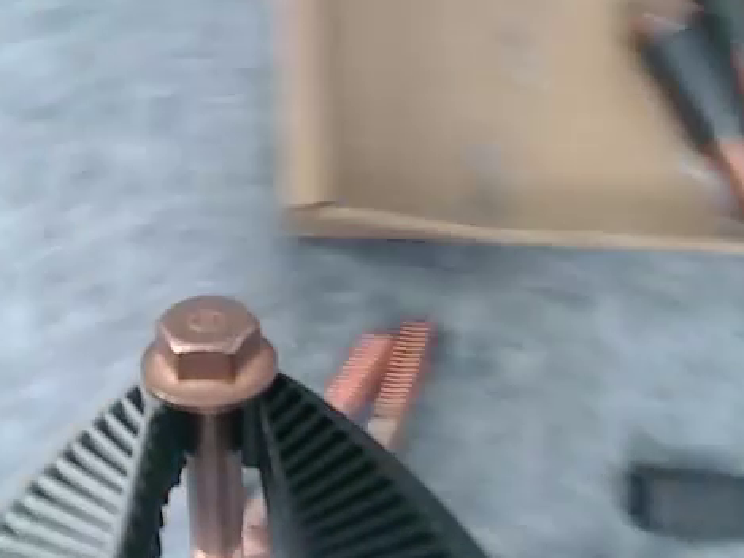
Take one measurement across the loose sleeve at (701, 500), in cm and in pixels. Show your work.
Physical size ≈ 2.0 cm
Edge pixels: (699, 540), (704, 464)
Size in pixels = √((704 - 699)² + (540 - 464)²) = 76 px
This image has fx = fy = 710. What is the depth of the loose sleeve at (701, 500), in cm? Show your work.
Depth = focal length · physical size / size in pixels = 710 · 2.0 / 76 = 18.7 cm
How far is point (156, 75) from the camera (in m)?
0.208
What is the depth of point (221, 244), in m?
0.202
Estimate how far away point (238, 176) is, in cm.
20.4
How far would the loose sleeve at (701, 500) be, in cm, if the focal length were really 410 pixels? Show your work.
Depth = focal length · physical size / size in pixels = 410 · 2.0 / 76 = 10.8 cm
